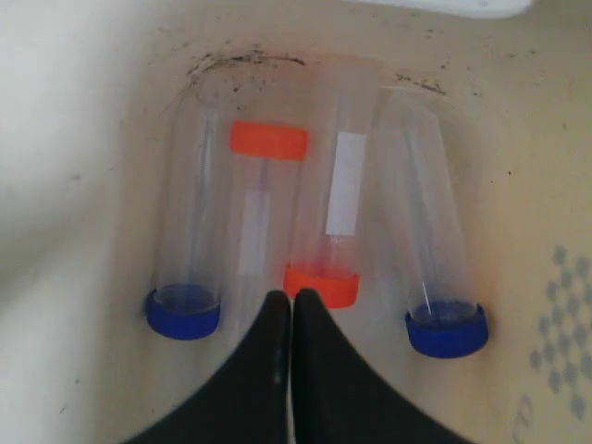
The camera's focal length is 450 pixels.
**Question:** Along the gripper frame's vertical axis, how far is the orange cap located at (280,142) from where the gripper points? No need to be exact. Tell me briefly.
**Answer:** Go 0.03 metres up.

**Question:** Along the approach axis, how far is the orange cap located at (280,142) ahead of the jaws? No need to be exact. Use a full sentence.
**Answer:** The approach-axis offset between the TCP and the orange cap located at (280,142) is 0.09 metres.

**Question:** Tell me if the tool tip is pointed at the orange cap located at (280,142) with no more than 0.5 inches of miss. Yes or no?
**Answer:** no

